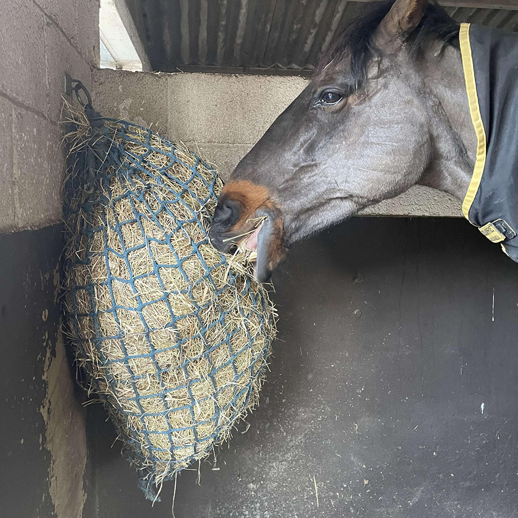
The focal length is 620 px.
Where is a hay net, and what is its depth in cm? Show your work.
Position in the image: (157, 297)
Opposite edges: (110, 119), (197, 458)
Apparent size = √((197 - 110)² + (458 - 119)²) = 350 px
Physical size ≈ 75.0 cm
Depth = focal length · physical size / apparent size = 620 · 75.0 / 350 = 132.9 cm
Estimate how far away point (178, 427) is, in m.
1.362
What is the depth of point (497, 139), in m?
1.217
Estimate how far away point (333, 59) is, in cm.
133.7
